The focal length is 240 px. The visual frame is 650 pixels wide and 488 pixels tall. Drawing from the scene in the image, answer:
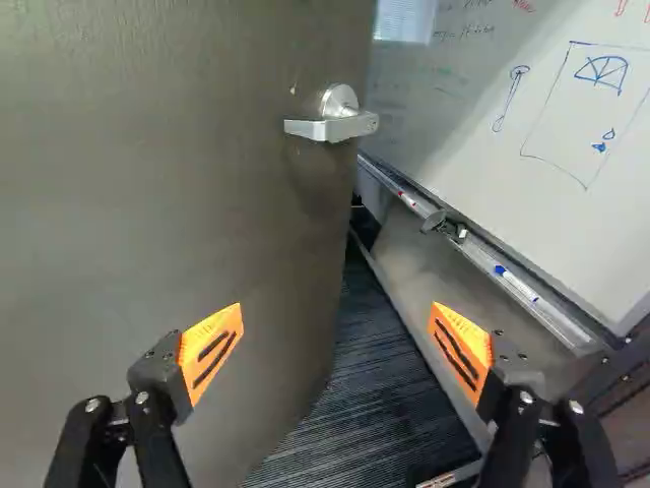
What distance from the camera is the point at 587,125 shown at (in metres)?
0.46

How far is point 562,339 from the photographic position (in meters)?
0.47

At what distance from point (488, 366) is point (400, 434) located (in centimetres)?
98.5

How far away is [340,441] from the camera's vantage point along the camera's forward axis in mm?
846

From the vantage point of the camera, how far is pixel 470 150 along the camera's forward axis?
728 mm

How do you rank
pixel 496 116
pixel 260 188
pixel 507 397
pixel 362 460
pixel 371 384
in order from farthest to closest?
pixel 371 384 > pixel 362 460 > pixel 496 116 > pixel 260 188 > pixel 507 397

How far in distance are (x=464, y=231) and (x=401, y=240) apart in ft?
2.01

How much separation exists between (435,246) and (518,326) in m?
0.45

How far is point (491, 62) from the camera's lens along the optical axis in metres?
0.63

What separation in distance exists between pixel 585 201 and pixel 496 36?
1.604 feet

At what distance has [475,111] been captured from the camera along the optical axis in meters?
0.69

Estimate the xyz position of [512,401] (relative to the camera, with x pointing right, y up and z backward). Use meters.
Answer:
(0.076, -0.063, -0.101)

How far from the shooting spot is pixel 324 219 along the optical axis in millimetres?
513

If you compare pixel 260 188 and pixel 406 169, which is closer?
pixel 260 188

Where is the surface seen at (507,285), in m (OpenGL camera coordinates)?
(0.412, -0.073, -0.571)

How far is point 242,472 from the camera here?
71.7cm

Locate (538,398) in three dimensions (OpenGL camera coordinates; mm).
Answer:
(92, -65, -106)

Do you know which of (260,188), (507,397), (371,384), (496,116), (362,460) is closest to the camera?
(507,397)

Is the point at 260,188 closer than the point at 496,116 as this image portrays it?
Yes

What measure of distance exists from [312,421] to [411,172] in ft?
3.46

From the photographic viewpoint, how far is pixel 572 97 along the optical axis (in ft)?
1.55

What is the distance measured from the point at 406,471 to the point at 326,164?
98.4cm

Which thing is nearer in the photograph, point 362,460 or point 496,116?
point 496,116
